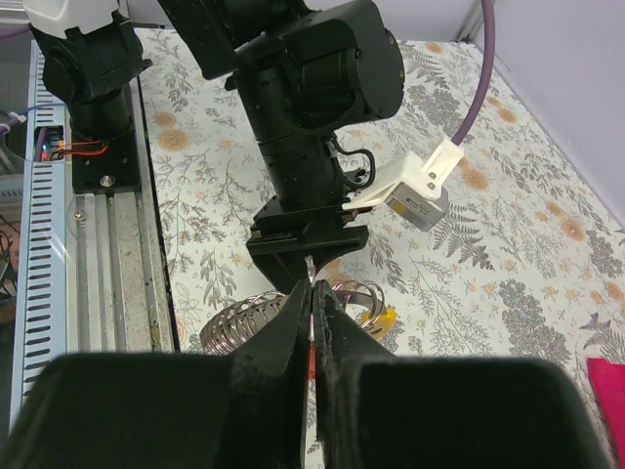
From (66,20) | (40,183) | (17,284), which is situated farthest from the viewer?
(40,183)

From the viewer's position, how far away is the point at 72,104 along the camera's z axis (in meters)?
0.391

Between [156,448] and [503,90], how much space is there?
0.900 meters

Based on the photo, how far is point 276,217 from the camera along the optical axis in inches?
12.21

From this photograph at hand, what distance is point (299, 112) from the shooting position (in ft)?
0.866

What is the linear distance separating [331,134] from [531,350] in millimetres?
370

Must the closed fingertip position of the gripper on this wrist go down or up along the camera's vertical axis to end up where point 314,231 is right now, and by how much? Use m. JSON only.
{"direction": "up", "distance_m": 0.025}

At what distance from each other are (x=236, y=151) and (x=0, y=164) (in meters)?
0.266

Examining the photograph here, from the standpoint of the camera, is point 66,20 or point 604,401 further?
point 604,401

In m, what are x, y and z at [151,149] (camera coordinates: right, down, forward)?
(-0.208, -0.114, 0.483)

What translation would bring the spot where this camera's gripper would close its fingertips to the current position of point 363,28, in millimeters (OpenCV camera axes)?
(28, -138, 67)

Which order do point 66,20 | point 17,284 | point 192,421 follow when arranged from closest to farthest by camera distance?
point 192,421 → point 66,20 → point 17,284

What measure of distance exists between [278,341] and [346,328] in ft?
0.058

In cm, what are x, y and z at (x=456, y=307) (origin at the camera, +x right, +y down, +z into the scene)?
(17.1, 8.3, 46.5)

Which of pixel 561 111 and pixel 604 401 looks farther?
pixel 561 111

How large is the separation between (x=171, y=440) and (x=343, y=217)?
0.882 feet

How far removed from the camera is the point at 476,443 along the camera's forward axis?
0.097 ft

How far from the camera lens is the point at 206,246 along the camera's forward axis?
16.91 inches

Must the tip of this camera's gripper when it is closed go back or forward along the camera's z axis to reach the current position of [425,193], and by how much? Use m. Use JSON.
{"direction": "forward", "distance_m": 0.123}

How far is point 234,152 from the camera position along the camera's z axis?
0.512 metres

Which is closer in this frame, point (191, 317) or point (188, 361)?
point (188, 361)

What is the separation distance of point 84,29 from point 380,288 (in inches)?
14.90

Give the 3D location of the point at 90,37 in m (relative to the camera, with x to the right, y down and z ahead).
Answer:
(-0.208, -0.186, 0.348)

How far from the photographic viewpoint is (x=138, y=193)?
44.7 centimetres

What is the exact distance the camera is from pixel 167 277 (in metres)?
0.406

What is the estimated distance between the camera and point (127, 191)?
442 mm

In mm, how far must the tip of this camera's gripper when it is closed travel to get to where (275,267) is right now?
191
